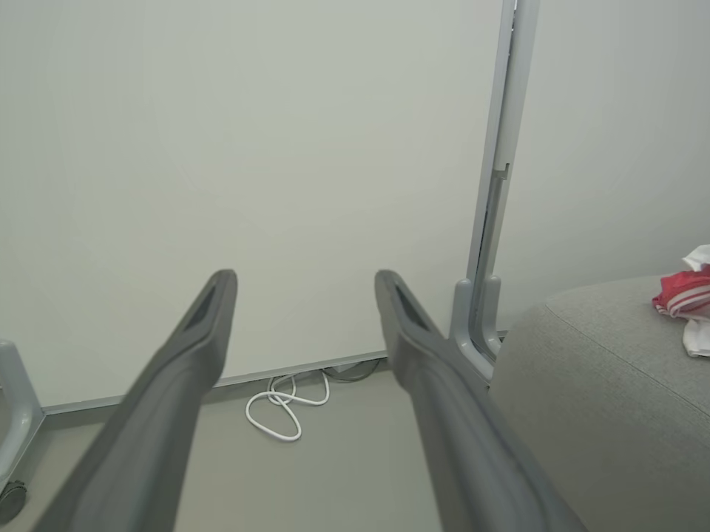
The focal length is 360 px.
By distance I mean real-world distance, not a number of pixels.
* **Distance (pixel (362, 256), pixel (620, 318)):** 43.2 cm
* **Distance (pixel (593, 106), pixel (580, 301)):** 48.1 cm
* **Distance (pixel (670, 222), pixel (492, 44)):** 72.8 cm
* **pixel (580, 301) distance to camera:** 56.8 cm
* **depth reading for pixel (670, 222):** 100.6 cm
